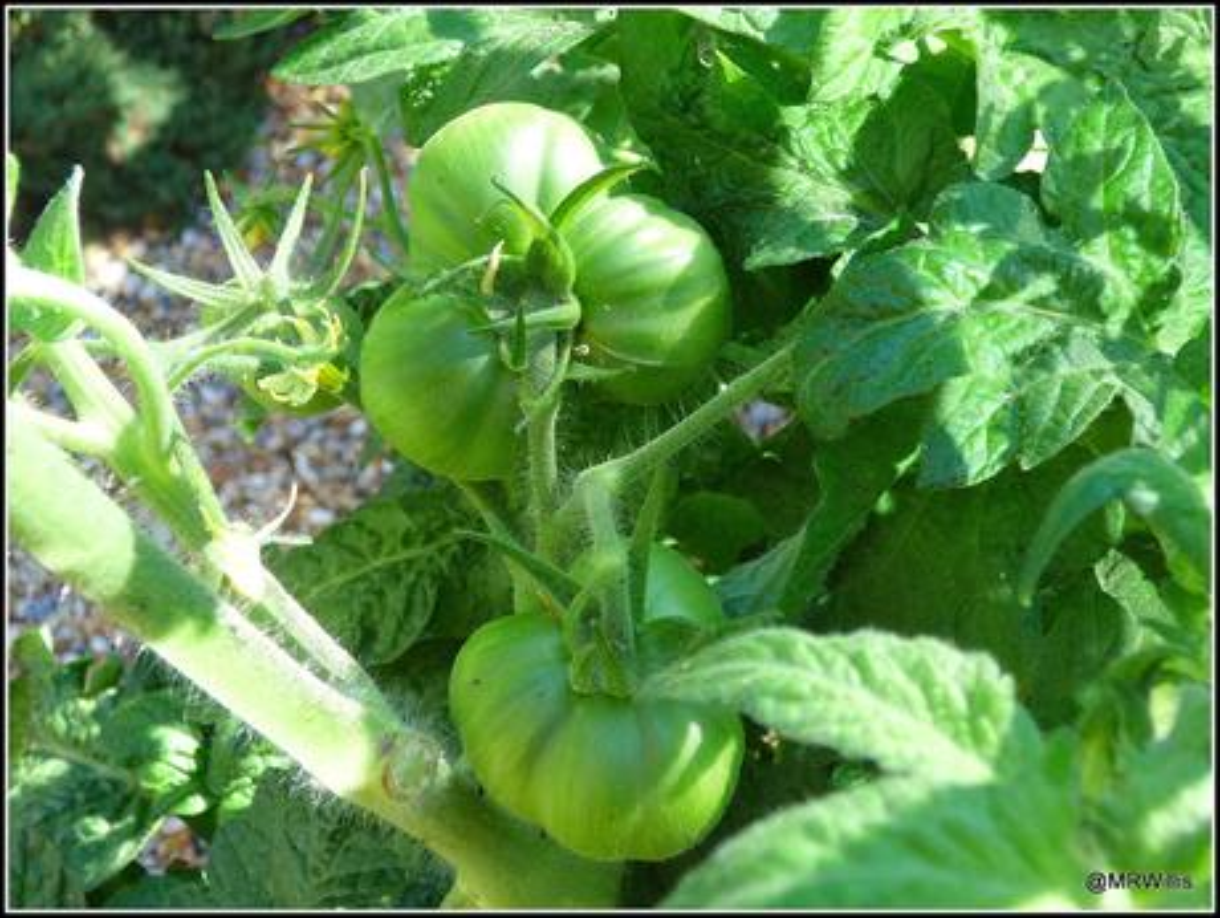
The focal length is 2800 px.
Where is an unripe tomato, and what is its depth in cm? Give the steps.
Pixel: (606, 242)
Edges: (436, 133), (717, 348)
Size in pixels = √((717 − 436)² + (348 − 133)²) = 354 px
Actual size ≈ 8.0 cm
Distance from the camera = focal length × actual size / size in pixels = 2800 × 8.0 / 354 = 63.3 cm
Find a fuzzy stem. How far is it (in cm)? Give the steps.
Pixel: (672, 436)
Edges: (555, 521), (791, 356)
Size in pixels = √((791 − 555)² + (521 − 356)²) = 288 px
Actual size ≈ 6.3 cm
Distance from the camera = focal length × actual size / size in pixels = 2800 × 6.3 / 288 = 61.2 cm
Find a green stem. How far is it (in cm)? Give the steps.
Pixel: (282, 688)
Edges: (6, 449), (611, 900)
Size in pixels = √((611 − 6)² + (900 − 449)²) = 755 px
Actual size ≈ 15.3 cm
Distance from the camera = focal length × actual size / size in pixels = 2800 × 15.3 / 755 = 56.7 cm
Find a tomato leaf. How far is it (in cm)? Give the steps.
Pixel: (865, 699)
Edges: (653, 677), (1035, 730)
Size in pixels = √((1035 − 653)² + (730 − 677)²) = 386 px
Actual size ≈ 6.6 cm
Distance from the camera = focal length × actual size / size in pixels = 2800 × 6.6 / 386 = 47.9 cm
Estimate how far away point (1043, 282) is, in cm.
58.6
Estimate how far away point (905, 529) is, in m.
0.649
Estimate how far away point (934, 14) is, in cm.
61.9
